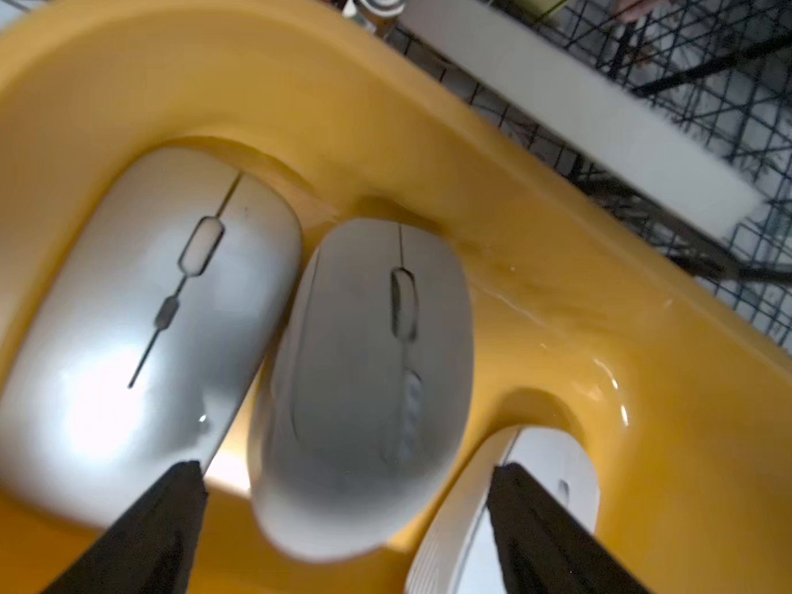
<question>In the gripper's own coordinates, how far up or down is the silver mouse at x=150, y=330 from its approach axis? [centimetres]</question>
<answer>up 3.0cm</answer>
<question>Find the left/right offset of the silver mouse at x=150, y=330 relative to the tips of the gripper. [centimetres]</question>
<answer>left 5.2cm</answer>
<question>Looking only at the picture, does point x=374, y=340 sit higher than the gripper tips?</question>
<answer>yes</answer>
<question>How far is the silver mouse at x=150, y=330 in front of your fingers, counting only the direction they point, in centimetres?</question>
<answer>1.7cm</answer>
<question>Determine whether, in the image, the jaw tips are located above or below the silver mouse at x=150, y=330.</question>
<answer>below</answer>
